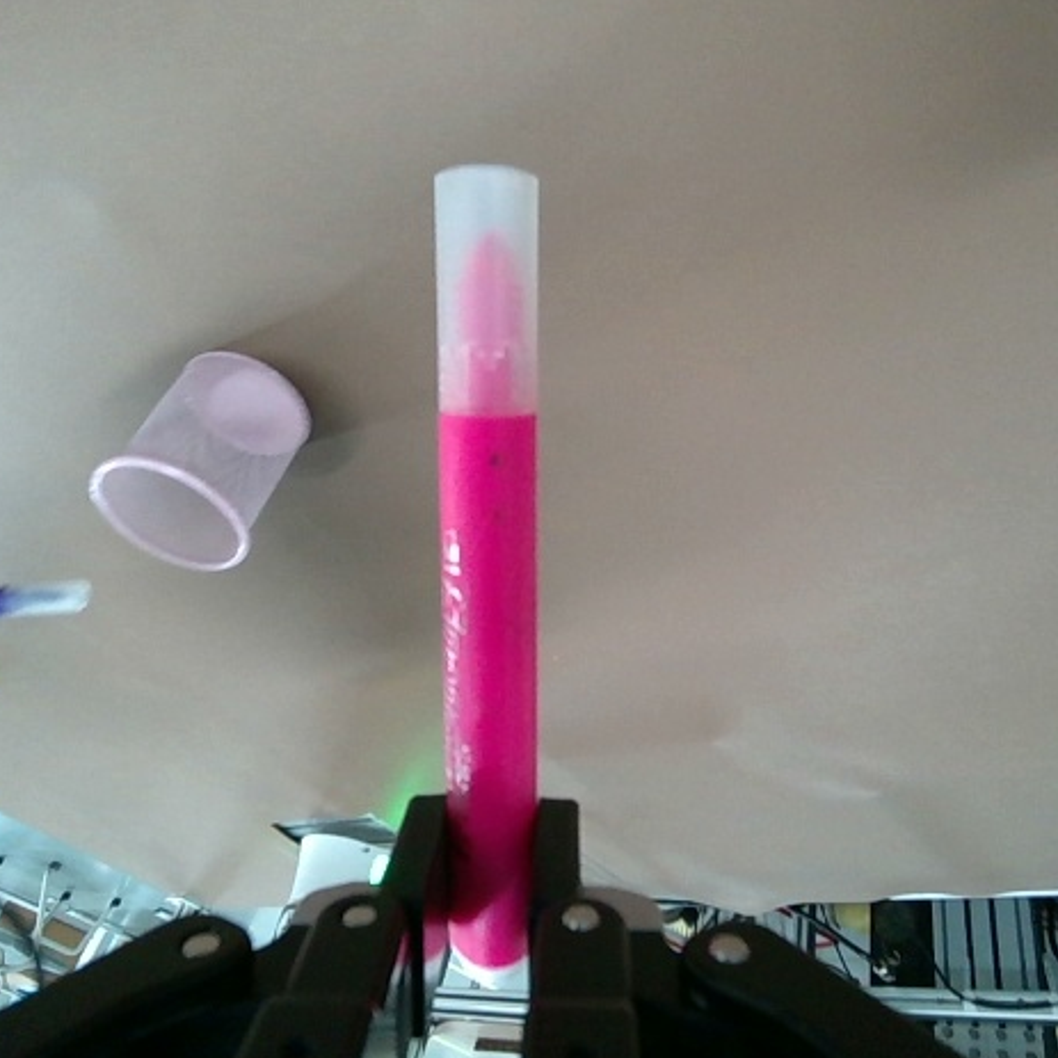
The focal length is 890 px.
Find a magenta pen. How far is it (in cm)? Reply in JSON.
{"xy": [487, 206], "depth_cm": 12.9}
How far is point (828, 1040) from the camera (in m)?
0.093
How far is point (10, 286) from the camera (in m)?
0.518
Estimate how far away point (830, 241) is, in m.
0.384
